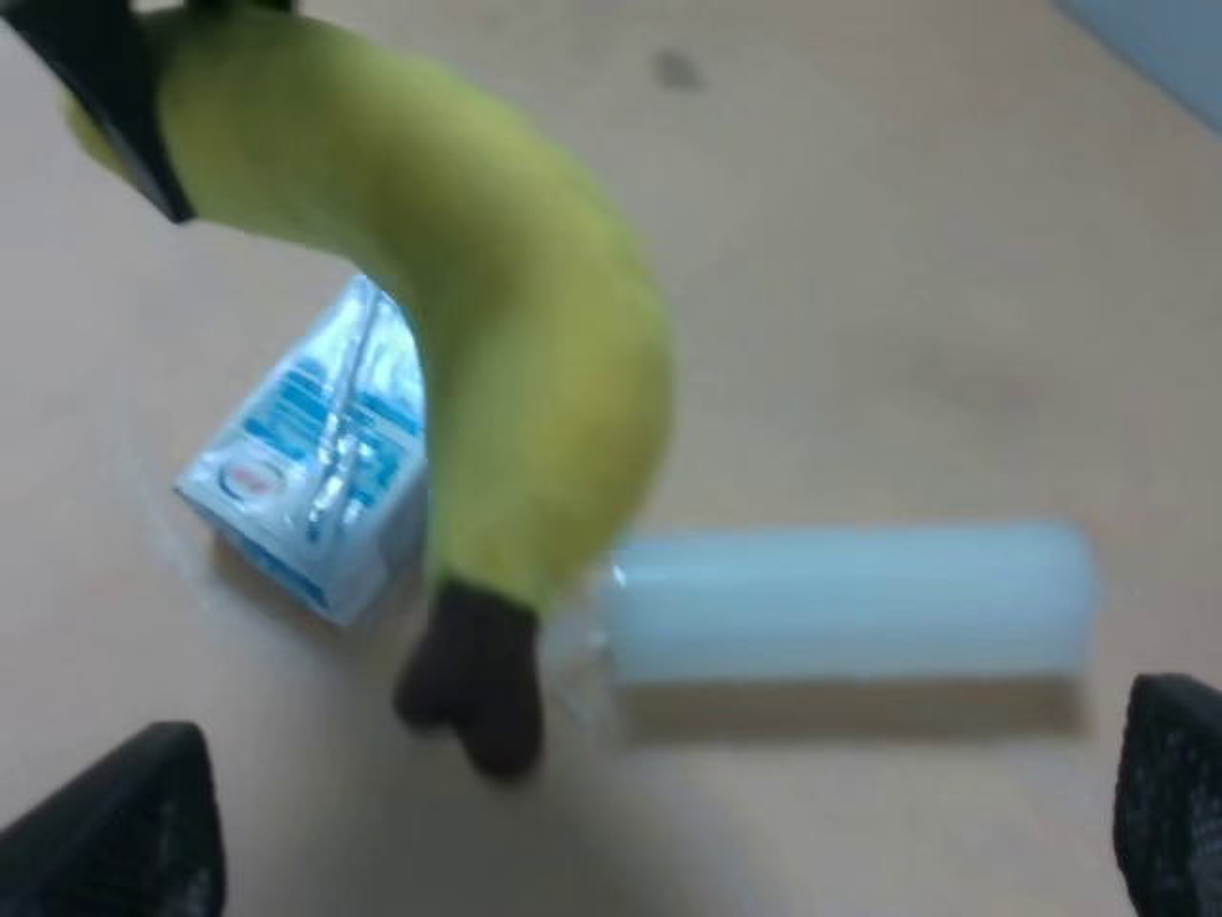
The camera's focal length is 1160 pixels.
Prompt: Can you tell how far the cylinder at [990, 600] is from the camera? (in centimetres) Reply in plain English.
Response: The z-distance from the camera to the cylinder at [990, 600] is 35.6 centimetres.

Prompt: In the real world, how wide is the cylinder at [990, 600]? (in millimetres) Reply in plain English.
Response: The width across the cylinder at [990, 600] works out to 47 millimetres.

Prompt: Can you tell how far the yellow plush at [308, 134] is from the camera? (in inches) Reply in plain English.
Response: The estimated depth of the yellow plush at [308, 134] from the camera is 8.9 inches.

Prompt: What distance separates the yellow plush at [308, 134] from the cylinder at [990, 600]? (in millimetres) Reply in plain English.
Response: A straight line from the yellow plush at [308, 134] to the cylinder at [990, 600] would be 242 millimetres long.

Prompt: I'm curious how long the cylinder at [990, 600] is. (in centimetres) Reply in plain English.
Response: The length of the cylinder at [990, 600] is about 15.4 centimetres.

